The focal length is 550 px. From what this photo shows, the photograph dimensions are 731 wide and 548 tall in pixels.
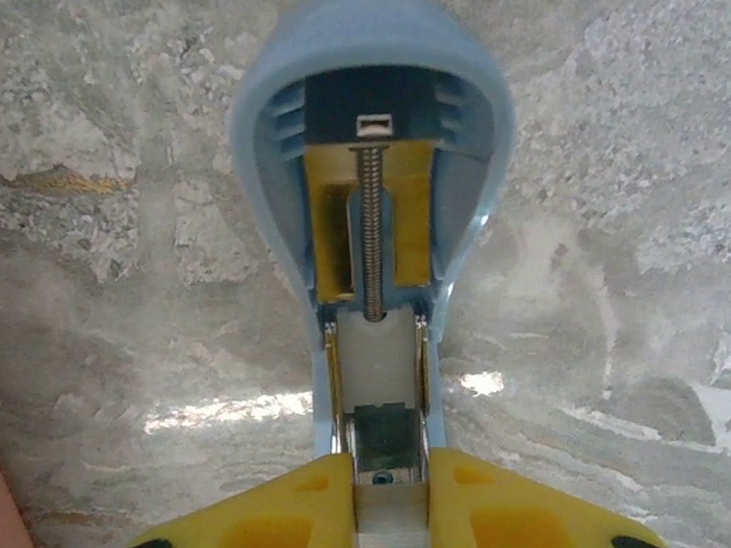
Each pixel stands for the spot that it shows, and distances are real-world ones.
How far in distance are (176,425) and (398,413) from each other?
0.05 m

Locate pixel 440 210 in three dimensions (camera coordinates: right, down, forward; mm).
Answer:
(11, -9, 81)

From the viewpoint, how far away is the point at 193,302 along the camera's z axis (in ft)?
0.35

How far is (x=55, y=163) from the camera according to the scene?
97 millimetres

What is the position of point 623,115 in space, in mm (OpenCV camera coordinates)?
(48, -29, 99)

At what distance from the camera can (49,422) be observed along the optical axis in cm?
11.3

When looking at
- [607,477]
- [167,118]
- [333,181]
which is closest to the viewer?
[333,181]

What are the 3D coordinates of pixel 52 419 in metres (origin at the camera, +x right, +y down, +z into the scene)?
(-0.063, 0.029, 0.112)

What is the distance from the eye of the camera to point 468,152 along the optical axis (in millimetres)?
71

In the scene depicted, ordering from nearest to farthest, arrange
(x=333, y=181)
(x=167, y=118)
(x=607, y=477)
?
(x=333, y=181) < (x=167, y=118) < (x=607, y=477)

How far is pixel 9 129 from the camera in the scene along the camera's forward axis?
3.75 inches

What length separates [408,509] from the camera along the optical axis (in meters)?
0.09

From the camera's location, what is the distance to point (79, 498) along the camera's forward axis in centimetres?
11.8

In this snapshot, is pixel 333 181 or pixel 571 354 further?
pixel 571 354

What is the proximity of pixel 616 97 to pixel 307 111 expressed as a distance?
64 millimetres

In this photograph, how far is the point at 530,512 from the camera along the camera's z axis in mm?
71

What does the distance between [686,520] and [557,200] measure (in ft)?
0.29

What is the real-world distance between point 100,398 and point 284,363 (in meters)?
0.04

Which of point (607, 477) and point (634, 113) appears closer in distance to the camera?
point (634, 113)

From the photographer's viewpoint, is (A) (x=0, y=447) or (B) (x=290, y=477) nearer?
(B) (x=290, y=477)

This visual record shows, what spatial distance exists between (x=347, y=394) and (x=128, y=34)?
0.07m

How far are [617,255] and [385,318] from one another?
5.0cm

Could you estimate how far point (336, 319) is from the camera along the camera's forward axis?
9.2 centimetres
